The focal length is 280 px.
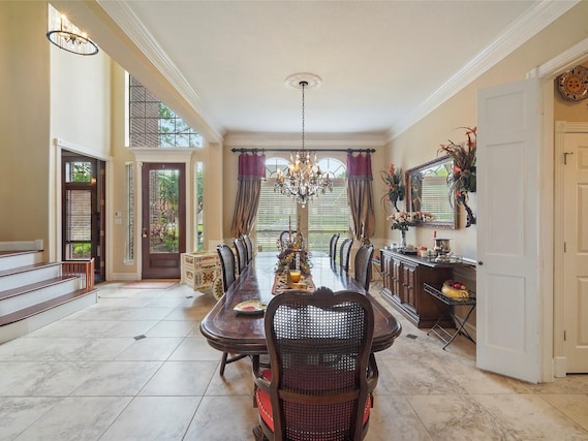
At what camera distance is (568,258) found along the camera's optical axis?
92.2 inches

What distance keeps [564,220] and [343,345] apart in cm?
245

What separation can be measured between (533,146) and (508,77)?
865mm

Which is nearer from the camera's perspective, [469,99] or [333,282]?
[333,282]

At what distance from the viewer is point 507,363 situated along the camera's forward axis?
7.62ft

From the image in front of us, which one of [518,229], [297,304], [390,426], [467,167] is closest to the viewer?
[297,304]

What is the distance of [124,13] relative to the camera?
230cm

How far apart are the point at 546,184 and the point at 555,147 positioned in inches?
13.4

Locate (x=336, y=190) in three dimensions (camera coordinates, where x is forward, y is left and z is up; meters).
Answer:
(6.06, -0.92, 0.64)

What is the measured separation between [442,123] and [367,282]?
257 cm

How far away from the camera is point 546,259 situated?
2.22 meters

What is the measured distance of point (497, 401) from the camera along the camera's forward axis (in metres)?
2.02

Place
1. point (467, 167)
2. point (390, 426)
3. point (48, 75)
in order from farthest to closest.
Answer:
1. point (48, 75)
2. point (467, 167)
3. point (390, 426)

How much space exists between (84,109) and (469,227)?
6513mm

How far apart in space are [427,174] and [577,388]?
9.22 ft

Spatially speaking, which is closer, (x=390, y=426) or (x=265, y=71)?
(x=390, y=426)

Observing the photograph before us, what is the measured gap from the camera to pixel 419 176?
14.3ft

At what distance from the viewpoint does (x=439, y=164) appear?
3756 millimetres

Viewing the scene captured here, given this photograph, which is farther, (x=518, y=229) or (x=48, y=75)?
(x=48, y=75)

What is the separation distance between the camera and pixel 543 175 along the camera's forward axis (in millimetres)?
2195

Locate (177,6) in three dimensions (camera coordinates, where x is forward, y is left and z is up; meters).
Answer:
(2.29, 0.94, 1.73)

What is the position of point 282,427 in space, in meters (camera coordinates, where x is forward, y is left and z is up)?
(1.18, 0.05, -0.86)

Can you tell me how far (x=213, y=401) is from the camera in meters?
2.05
